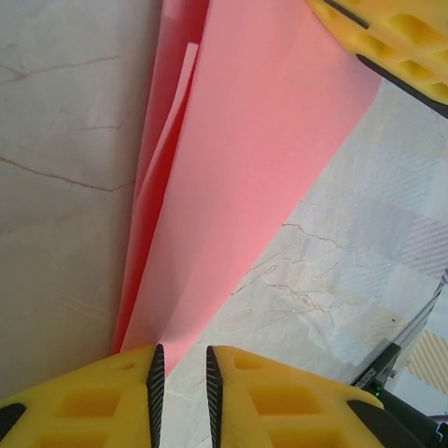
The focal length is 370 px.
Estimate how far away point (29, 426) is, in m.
0.057
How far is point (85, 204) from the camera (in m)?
0.069
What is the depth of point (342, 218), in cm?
16.2
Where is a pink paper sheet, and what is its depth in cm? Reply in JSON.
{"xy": [278, 95], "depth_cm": 9.6}
